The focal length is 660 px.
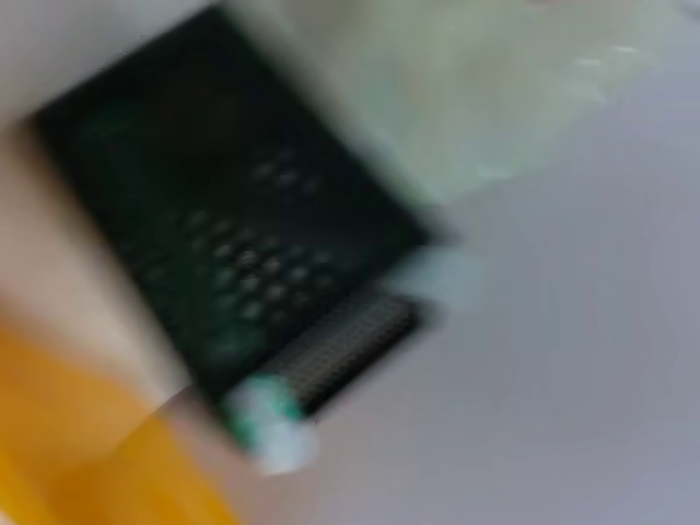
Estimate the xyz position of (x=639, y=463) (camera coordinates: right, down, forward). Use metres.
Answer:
(0.137, 0.097, 0.325)

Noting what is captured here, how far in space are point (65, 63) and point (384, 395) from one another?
23.8 cm

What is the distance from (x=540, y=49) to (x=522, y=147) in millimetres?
77

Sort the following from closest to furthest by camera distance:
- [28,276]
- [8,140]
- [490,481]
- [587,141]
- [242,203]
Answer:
[242,203], [8,140], [28,276], [490,481], [587,141]

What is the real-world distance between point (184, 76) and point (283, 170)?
45 mm

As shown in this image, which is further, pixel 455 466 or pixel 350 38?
pixel 455 466

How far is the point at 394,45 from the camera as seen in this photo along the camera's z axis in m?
0.29

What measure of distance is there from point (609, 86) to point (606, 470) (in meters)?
0.22

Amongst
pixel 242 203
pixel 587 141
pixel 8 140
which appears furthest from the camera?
pixel 587 141

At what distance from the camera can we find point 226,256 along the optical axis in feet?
0.57

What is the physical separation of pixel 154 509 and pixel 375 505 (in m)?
0.12

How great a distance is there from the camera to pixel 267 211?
178 mm

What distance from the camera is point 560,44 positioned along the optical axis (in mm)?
326

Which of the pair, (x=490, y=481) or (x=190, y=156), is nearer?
(x=190, y=156)

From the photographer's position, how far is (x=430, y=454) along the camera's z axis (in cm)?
35.0

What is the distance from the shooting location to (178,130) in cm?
18.9

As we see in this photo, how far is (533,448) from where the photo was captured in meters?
0.34

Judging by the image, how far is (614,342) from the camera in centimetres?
34.4

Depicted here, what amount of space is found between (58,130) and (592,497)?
0.28 m

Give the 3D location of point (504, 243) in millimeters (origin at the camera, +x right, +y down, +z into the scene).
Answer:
(84, -12, 376)

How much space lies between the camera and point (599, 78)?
0.40 m

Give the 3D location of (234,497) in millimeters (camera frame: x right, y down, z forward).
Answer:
(-70, 133, 380)

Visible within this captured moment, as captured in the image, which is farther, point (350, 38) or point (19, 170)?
point (350, 38)
